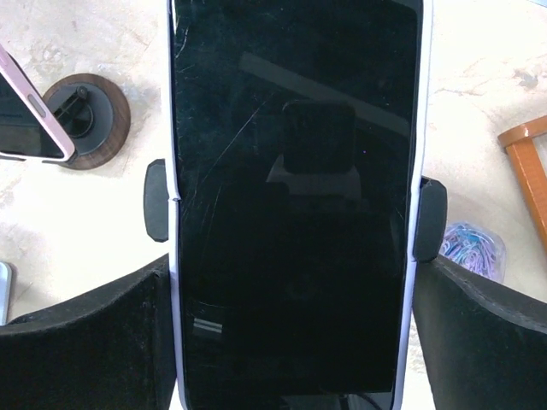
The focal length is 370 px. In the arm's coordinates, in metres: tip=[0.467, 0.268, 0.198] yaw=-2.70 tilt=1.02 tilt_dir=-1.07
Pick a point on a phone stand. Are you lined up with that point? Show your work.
Phone stand: pixel (86, 102)
Spot straight below the gripper: (302, 248)
Gap right in the image ≈ -0.218 m
Gap up in the image ≈ 0.140 m
Image right, in the arm's axes = (cos(yaw), sin(yaw)) = (cos(-2.70), sin(-2.70)) = (-0.904, -0.427)
Image up, in the arm's axes = (-sin(yaw), cos(yaw)) = (0.427, -0.904)
Move = gap right × image right + gap up × image up = -0.218 × (-0.904, -0.427) + 0.140 × (0.427, -0.904) = (0.257, -0.033) m
New position = tip + move = (0.467, 0.268) + (0.257, -0.033) = (0.724, 0.235) m
Length of the move = √(0.257² + (-0.033)²) = 0.259 m
Lined up (within 0.02 m)? 0.259 ≥ 0.02, so no
